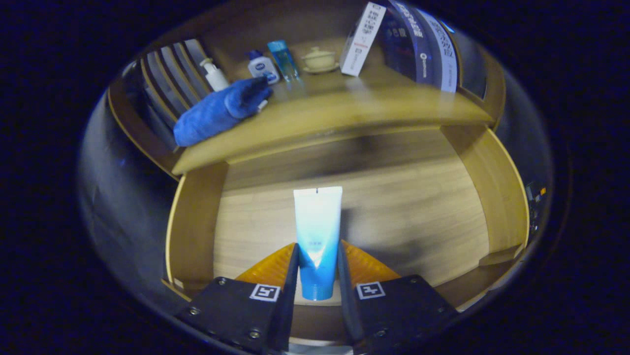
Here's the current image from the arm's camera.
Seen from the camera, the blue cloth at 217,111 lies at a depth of 6.6 inches.
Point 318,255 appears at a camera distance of 5.1 inches.
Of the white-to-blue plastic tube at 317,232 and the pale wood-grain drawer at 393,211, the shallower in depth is the white-to-blue plastic tube.
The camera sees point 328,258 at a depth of 5.1 inches.
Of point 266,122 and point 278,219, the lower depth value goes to point 266,122.
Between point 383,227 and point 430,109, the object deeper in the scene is point 383,227.
